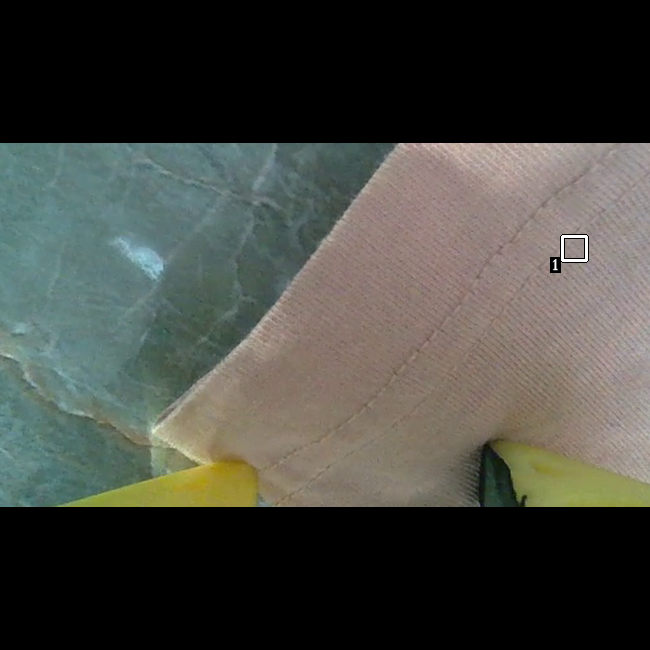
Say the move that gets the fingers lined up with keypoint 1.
3.2 cm to the right, 4.1 cm up
